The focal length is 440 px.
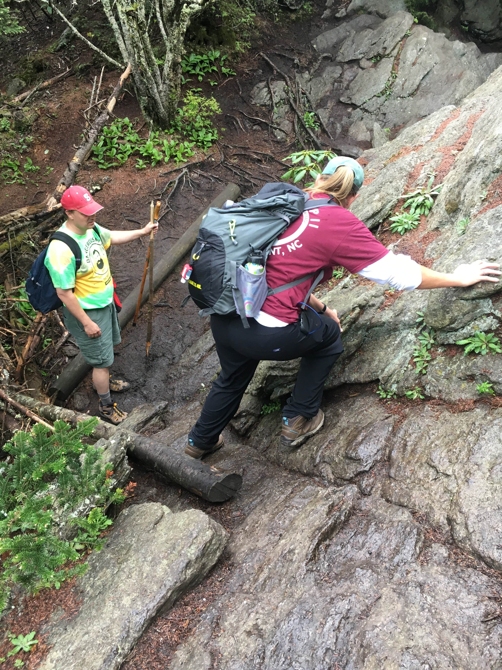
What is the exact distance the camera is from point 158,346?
23.5ft

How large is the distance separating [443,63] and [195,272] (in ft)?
38.7

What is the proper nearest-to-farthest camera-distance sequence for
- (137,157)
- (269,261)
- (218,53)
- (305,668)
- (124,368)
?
1. (305,668)
2. (269,261)
3. (124,368)
4. (137,157)
5. (218,53)

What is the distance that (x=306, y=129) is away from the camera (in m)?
11.7

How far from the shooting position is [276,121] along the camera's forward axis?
12.0m

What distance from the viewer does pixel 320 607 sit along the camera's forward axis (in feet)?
8.70

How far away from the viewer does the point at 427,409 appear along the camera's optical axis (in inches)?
145

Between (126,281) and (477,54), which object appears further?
(477,54)

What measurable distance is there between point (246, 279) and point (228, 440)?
8.02 feet

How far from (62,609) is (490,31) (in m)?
16.7

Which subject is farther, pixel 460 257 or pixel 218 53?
pixel 218 53

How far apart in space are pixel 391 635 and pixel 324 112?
12624 mm

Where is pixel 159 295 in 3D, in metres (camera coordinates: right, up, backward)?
(-1.68, 0.72, -8.00)

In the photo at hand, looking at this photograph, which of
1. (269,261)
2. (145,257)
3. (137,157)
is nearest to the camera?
(269,261)

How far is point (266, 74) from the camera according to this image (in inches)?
499

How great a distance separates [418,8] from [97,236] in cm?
1344

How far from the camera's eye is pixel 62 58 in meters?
12.0

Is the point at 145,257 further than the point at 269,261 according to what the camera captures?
Yes

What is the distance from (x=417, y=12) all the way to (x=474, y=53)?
8.32 ft

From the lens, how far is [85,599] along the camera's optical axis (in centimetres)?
281

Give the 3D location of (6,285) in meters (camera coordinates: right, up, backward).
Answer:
(-3.70, 0.75, -6.61)

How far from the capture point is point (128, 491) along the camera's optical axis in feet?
13.1

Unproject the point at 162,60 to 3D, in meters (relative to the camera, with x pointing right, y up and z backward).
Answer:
(-2.19, 6.77, -10.79)
